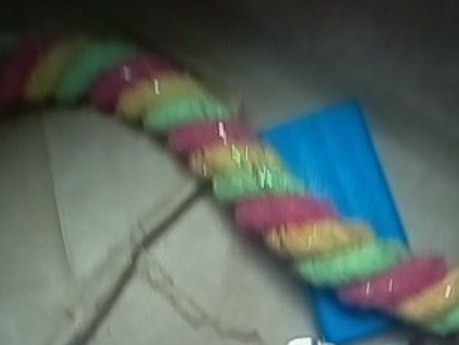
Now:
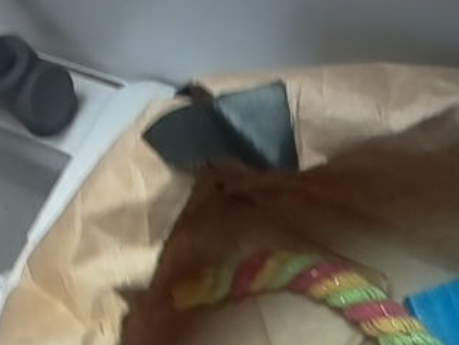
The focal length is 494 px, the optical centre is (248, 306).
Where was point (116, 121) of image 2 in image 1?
out of view
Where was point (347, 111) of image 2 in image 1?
out of view
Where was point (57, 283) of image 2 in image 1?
out of view
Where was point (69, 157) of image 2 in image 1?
out of view
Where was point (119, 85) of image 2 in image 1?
out of view
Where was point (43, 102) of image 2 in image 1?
out of view
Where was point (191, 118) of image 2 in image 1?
out of view
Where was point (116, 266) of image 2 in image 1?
out of view
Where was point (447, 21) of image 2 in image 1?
out of view
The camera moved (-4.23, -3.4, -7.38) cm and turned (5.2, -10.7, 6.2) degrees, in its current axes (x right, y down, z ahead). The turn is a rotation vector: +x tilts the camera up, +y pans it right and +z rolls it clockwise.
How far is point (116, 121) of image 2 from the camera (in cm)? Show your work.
Match in image 1: out of view, so can't triangulate
Estimated depth ≈ 26.5 cm
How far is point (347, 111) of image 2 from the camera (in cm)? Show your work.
Match in image 1: out of view, so can't triangulate
Estimated depth ≈ 13.0 cm
